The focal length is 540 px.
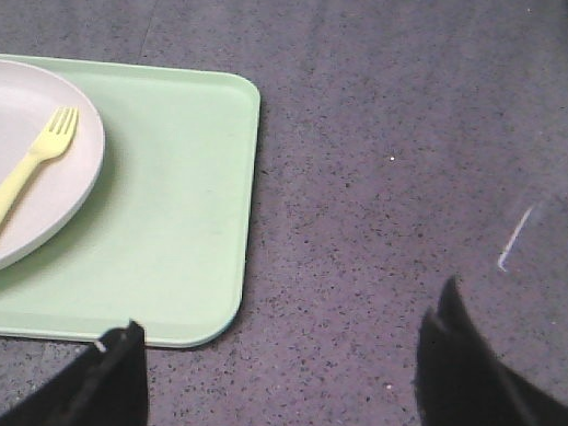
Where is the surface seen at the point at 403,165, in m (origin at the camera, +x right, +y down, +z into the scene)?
(0.095, -0.037, 0.433)

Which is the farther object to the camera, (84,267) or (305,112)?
(305,112)

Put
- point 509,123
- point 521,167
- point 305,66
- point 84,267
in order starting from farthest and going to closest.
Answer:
point 305,66
point 509,123
point 521,167
point 84,267

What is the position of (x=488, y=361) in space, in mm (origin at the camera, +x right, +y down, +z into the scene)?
(35, 25, 93)

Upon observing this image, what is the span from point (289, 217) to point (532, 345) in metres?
0.174

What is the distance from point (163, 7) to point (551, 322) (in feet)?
1.512

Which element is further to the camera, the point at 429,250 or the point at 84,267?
the point at 429,250

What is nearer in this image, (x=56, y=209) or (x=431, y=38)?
(x=56, y=209)

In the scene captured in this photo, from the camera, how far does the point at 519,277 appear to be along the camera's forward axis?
0.369m

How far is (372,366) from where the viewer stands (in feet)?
1.041

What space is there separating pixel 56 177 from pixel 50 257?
0.234ft

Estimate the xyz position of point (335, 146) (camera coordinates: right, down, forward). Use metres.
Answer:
(0.042, -0.055, 0.442)

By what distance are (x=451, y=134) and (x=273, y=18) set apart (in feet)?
0.749

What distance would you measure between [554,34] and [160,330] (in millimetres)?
514

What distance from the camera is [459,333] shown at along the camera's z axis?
10.6 cm

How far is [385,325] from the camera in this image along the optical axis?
336mm

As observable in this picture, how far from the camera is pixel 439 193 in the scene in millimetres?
415

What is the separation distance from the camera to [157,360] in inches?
12.11

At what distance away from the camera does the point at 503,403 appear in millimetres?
80

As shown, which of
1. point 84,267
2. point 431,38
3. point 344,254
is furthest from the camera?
point 431,38

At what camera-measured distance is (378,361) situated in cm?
31.9

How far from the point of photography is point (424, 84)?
50.7cm

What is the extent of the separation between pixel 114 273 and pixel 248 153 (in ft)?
0.459
